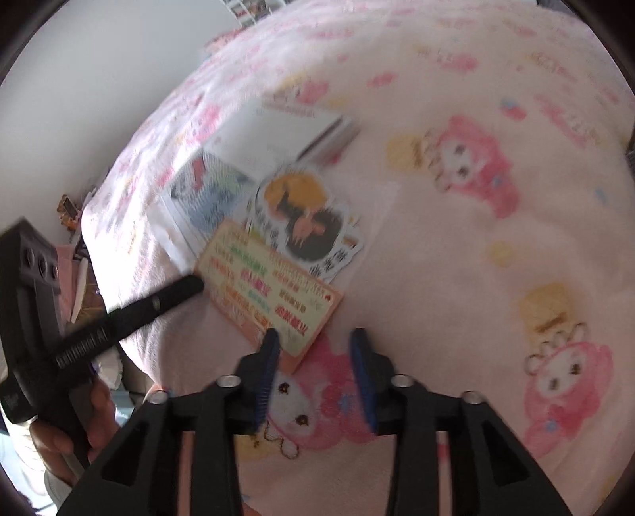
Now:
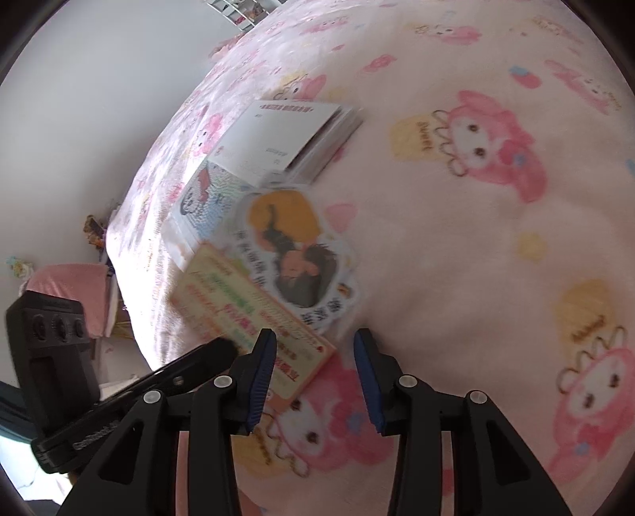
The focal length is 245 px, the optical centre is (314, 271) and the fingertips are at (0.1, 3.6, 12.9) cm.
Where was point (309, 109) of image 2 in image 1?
[310, 114]
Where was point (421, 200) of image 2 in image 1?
[409, 207]
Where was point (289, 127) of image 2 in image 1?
[289, 129]
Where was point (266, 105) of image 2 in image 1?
[267, 103]
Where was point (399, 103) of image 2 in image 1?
[396, 120]
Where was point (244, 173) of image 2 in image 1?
[244, 165]
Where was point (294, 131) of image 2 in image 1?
[294, 133]
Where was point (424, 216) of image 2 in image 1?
[411, 221]
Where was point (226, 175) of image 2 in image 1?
[222, 166]
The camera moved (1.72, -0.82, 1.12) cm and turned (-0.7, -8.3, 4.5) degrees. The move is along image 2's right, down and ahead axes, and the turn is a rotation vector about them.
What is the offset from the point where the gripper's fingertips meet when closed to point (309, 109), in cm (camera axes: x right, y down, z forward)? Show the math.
In image 1: (310, 114)
Lens distortion: too large to triangulate
Estimated depth: about 16.9 cm
Right of the camera: about -0.4 cm
Down from the camera: about -13.3 cm
Offset = (right, down, depth) - fingertips = (-0.4, -13.3, 16.9) - (0.1, 3.6, 12.9) = (-0.5, -16.9, 4.0) cm
Between the fingers? no
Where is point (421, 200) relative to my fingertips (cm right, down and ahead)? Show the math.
In image 1: (409, 207)
Lens distortion: noticeable, but triangulation still works here
Without the rotation = (409, 207) rotated by (0.7, 8.3, -4.5) degrees = (447, 190)
Parallax in x = 447 - 421 = 26 px
Pixels from centre = 447 - 314 = 133 px
Depth = (focal length * move right - pixels from centre * move ahead) / parallax = (245 * 1.72 - 133 * 1.12) / 26 = (421.4 - 148.96) / 26 = 272.44 / 26 = 10.5 cm
Right of the camera: about 5.1 cm
Down from the camera: about -3.4 cm
Offset = (right, down, depth) - fingertips = (5.1, -3.4, 10.5) - (0.1, 3.6, 12.9) = (5.0, -7.0, -2.4) cm
Between the fingers? no
